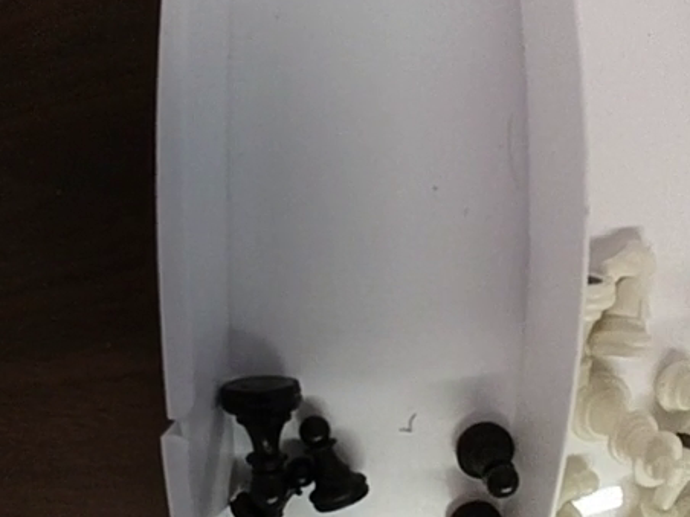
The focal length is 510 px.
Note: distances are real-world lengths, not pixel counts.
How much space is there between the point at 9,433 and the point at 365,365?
118mm

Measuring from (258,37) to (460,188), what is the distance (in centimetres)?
6.4

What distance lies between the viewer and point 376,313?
128mm

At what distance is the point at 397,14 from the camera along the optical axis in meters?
0.122

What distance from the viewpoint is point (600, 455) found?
0.418 feet

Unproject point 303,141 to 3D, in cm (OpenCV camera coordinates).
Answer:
(-1.0, -2.9, 12.5)

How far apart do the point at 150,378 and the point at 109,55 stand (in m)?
0.092

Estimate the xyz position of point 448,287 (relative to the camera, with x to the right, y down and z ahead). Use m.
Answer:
(0.026, 0.007, 0.127)

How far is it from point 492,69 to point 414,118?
0.082 ft

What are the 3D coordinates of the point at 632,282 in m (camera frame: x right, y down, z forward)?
(0.076, 0.005, 0.121)

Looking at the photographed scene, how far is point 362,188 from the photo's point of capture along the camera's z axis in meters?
0.126

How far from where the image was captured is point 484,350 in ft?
0.420

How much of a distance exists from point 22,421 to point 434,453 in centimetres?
12.7

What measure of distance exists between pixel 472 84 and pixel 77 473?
0.529 feet

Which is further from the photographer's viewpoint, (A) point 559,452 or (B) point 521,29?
(B) point 521,29

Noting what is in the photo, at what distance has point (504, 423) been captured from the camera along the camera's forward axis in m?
0.130

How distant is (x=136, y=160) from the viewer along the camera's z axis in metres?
0.129

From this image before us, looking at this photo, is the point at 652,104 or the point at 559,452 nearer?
the point at 559,452

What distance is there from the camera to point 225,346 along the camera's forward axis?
122 mm

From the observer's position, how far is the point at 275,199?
126 millimetres

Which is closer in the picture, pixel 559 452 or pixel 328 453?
pixel 559 452
